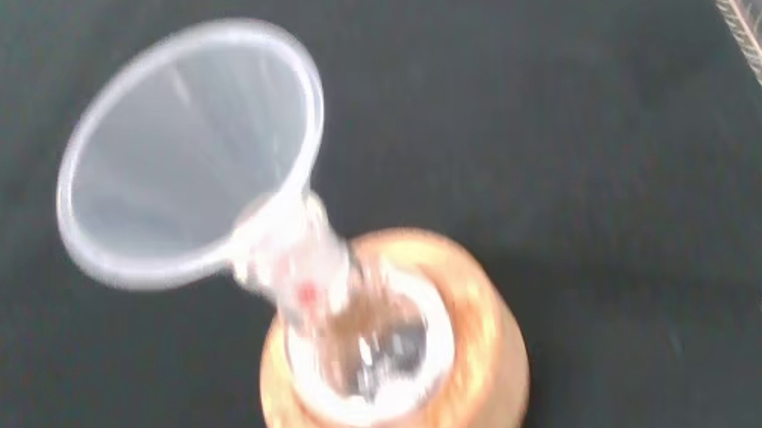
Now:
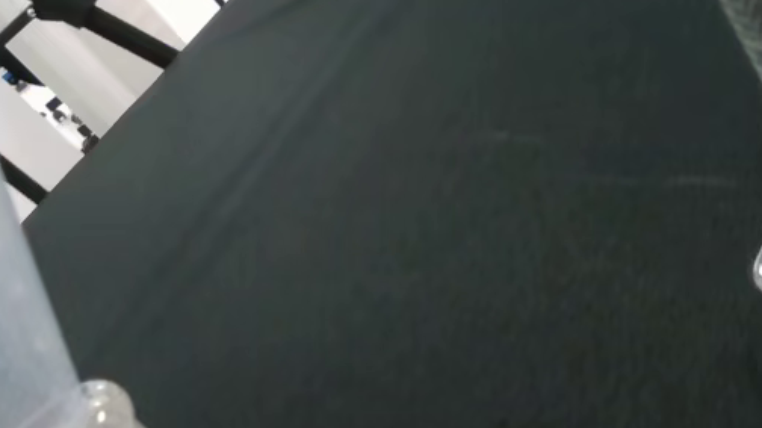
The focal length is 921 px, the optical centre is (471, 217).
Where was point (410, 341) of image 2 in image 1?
[374, 136]
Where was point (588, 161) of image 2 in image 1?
[509, 15]
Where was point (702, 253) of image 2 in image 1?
[589, 106]
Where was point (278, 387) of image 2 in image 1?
hidden
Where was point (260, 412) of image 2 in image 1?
hidden
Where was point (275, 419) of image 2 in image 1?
hidden
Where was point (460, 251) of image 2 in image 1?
[408, 71]
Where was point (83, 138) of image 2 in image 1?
out of view
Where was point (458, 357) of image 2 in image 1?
[415, 154]
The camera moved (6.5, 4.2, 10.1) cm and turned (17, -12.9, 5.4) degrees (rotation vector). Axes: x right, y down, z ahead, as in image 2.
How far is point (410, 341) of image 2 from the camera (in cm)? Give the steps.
In image 1: (374, 136)
Lens distortion: small
With the camera's turn undone = (374, 136) rotated by (-17, 12.9, -5.4) degrees = (590, 413)
Parallax in x = 590 − 410 = 180 px
Pixels from centre = 590 − 471 = 119 px
Depth = (focal length × move right − pixels from centre × move ahead) / parallax = (921 × 6.5 − 119 × 10.1) / 180 = (5986.5 − 1201.9) / 180 = 4784.6 / 180 = 26.6 cm
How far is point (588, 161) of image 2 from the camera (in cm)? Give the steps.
In image 1: (509, 15)
Lens distortion: small
With the camera's turn undone = (509, 15) rotated by (-17, 12.9, -5.4) degrees = (714, 278)
Parallax in x = 714 − 588 = 126 px
Pixels from centre = 714 − 471 = 243 px
Depth = (focal length × move right − pixels from centre × move ahead) / parallax = (921 × 6.5 − 243 × 10.1) / 126 = (5986.5 − 2454.3) / 126 = 3532.2 / 126 = 28.0 cm
